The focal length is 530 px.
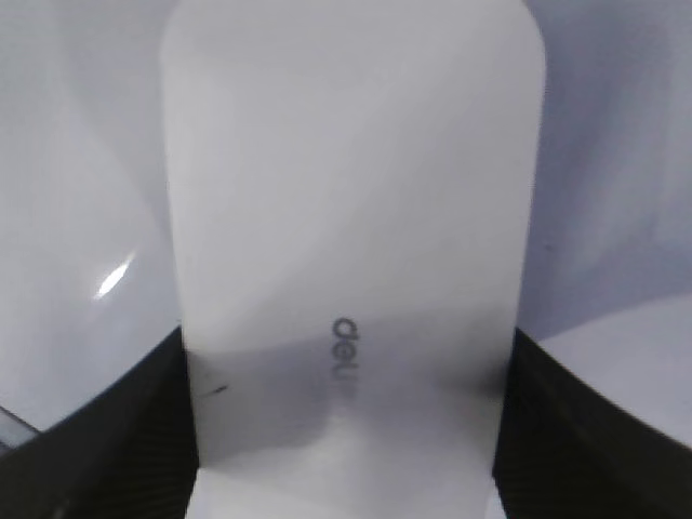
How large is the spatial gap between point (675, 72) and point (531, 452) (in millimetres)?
86

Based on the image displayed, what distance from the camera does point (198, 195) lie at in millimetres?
89

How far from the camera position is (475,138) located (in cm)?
8.5

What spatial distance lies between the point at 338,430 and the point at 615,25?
10.1cm

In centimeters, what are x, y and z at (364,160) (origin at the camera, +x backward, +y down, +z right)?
(-8.6, -1.3, 0.3)

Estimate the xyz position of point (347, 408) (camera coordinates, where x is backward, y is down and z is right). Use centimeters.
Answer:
(-10.1, 3.2, 0.0)

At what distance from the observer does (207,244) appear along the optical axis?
91 millimetres

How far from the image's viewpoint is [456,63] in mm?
81

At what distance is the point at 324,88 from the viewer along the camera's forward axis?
0.272 ft

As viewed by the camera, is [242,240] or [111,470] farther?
[242,240]

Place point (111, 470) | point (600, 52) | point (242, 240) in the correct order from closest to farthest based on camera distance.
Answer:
point (111, 470) → point (242, 240) → point (600, 52)

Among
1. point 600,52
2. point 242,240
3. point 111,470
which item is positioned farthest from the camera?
point 600,52

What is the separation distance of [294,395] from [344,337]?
0.02m

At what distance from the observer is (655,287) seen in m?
0.14

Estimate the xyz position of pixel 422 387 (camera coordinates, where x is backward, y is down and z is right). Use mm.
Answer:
(-99, 28, 14)

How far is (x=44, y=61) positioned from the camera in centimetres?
12.7

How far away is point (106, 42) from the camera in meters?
0.12

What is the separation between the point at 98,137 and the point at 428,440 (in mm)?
106

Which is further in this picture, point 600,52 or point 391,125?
point 600,52

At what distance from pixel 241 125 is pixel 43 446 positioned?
2.09 inches

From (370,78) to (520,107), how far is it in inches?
0.94

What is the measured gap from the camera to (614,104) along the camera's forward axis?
118 millimetres

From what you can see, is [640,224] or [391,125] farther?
[640,224]
